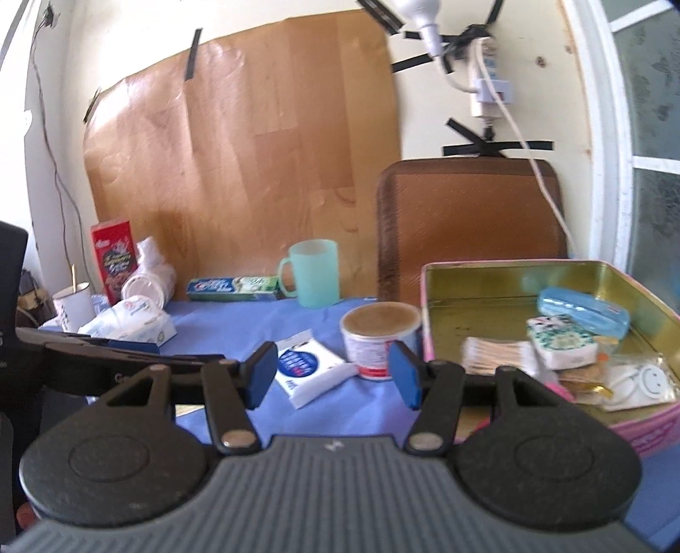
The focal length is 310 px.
Can you see whether pixel (536, 403) or pixel (188, 109) is farther from the camera?
pixel (188, 109)
Pixel (394, 282) is it farther from camera than pixel (106, 219)?
no
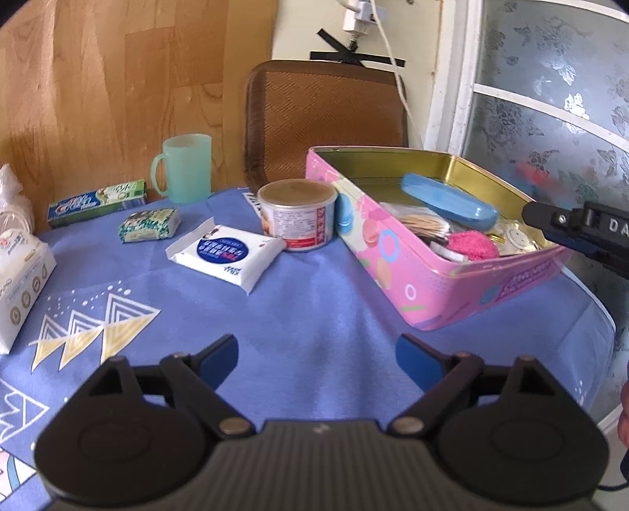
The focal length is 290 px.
Can you see whether pixel (151, 390) or pixel (121, 218) is farther from the camera?
pixel (121, 218)
Pixel (355, 228) is it farther from camera than pixel (412, 272)?
yes
